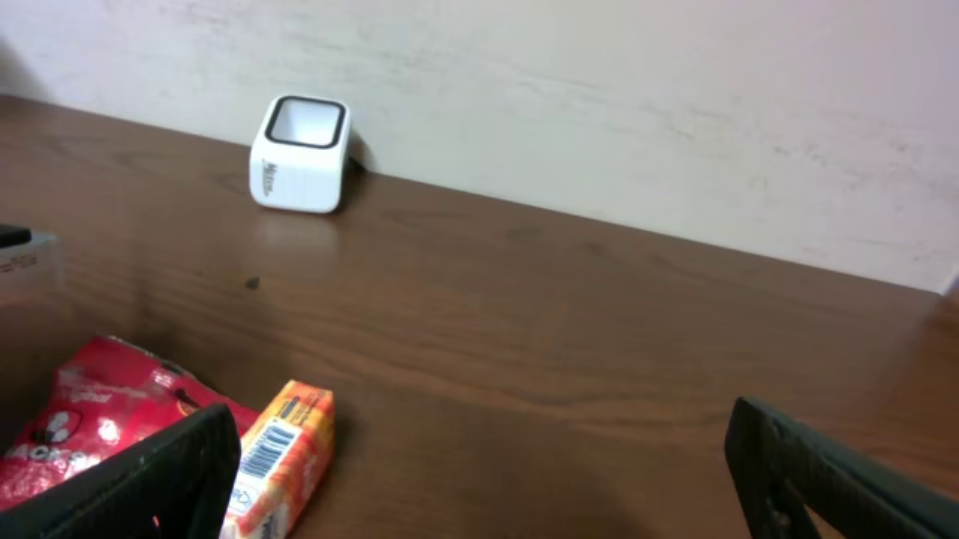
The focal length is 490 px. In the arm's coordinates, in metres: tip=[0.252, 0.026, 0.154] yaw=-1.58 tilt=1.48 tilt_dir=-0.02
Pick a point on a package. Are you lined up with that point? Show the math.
Package: at (288, 440)
Where the gripper would land, going straight down: below the image
Gap right in the image: about -0.068 m
Gap up in the image: about 0.082 m
Image right, in the arm's axes = (cos(yaw), sin(yaw)) = (cos(-1.58), sin(-1.58)) = (-0.009, -1.000)
Image up, in the arm's axes = (-sin(yaw), cos(yaw)) = (1.000, -0.009)
Move = gap right * image right + gap up * image up = -0.068 * (-0.009, -1.000) + 0.082 * (1.000, -0.009) = (0.083, 0.067) m
Target = tip + move = (0.252, 0.026) + (0.083, 0.067) = (0.335, 0.093) m
Length of the move = sqrt(0.083^2 + 0.067^2) = 0.107 m
Lined up (within 0.02 m)? 0.107 >= 0.02, so no
